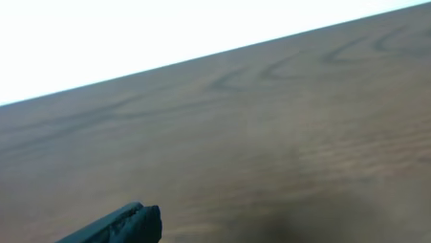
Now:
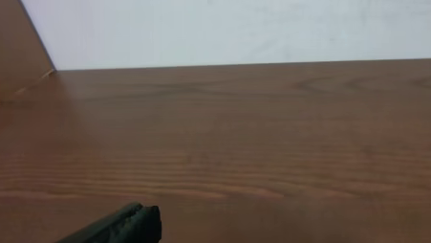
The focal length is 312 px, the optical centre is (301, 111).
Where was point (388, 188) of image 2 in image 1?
[317, 192]
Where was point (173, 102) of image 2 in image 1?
[90, 140]
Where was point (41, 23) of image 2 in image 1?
out of view
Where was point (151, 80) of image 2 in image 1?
[55, 115]
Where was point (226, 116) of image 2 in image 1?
[152, 144]
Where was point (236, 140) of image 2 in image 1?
[169, 172]
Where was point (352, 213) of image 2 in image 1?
[290, 227]
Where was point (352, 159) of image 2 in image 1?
[282, 167]
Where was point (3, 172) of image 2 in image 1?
out of view
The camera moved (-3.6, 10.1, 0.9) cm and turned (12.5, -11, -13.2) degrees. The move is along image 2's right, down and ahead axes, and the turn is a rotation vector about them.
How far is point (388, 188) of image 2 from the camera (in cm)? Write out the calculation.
Match in image 1: (317, 192)
Lens distortion: small
With the camera's turn undone = (317, 192) rotated by (-12.5, 11, 13.2) degrees = (352, 282)
Disparity in y = 282 - 188 = 94 px
Pixels from centre = 282 - 111 = 171 px
Depth = (focal length · move down - pixels from centre · move ahead) / disparity = (312 · 10.1 - 171 · 0.9) / 94 = (3151.2 - 153.9) / 94 = 2997.3 / 94 = 31.9 cm
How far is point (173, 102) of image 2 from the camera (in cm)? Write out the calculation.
Match in image 1: (90, 140)
Lens distortion: small
With the camera's turn undone = (90, 140) rotated by (-12.5, 11, 13.2) degrees = (155, 164)
Disparity in y = 164 - 102 = 62 px
Pixels from centre = 164 - 111 = 53 px
Depth = (focal length · move down - pixels from centre · move ahead) / disparity = (312 · 10.1 - 53 · 0.9) / 62 = (3151.2 - 47.7) / 62 = 3103.5 / 62 = 50.1 cm
